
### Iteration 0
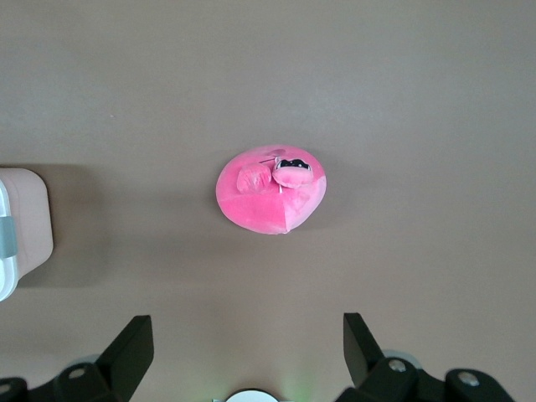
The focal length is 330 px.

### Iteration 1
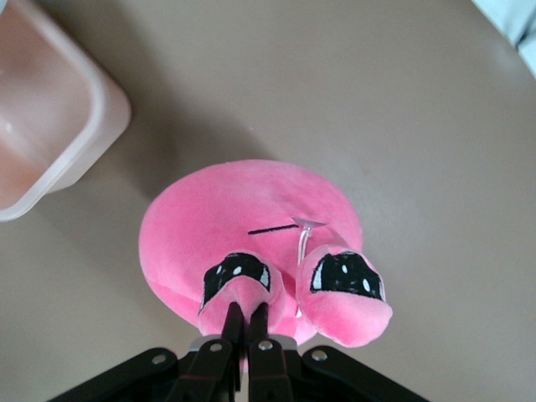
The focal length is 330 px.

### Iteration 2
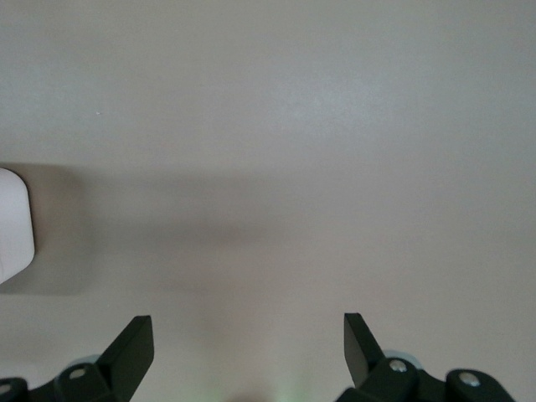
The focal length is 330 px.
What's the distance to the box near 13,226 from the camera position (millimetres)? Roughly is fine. 535 millimetres
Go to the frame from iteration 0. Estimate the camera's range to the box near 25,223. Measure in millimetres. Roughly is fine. 546 millimetres
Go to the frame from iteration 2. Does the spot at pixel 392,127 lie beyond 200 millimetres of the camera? yes
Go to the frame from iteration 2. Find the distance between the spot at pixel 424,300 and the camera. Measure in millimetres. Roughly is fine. 615 millimetres
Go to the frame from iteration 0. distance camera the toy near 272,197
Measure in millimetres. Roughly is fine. 479 millimetres
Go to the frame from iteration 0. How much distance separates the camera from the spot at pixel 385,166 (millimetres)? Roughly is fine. 620 millimetres
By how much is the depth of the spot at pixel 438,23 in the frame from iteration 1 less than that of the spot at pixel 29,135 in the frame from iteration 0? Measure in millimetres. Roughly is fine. 147 millimetres
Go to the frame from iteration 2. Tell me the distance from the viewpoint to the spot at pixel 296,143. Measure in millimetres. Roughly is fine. 562 millimetres
